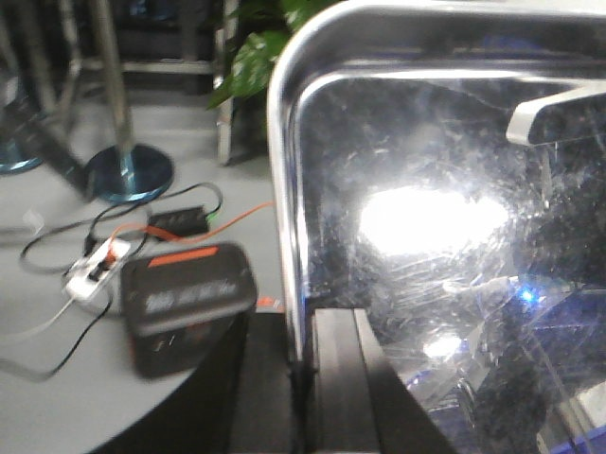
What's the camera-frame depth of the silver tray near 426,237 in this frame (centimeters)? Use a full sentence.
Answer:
The z-distance from the camera to the silver tray near 426,237 is 15.3 centimeters.
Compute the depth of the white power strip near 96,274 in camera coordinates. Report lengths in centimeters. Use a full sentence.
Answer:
The white power strip near 96,274 appears at a camera distance of 126.7 centimeters.
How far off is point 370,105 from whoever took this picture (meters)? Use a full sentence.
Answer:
Point 370,105 has a depth from the camera of 0.150 meters.
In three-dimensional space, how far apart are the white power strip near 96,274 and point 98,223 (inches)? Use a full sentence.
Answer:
The segment joining the white power strip near 96,274 and point 98,223 has a length of 8.8 inches.
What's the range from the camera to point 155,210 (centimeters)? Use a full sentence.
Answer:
Along the camera's viewing axis, point 155,210 is 149.6 centimeters out.
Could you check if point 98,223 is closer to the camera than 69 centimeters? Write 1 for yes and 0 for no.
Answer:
0
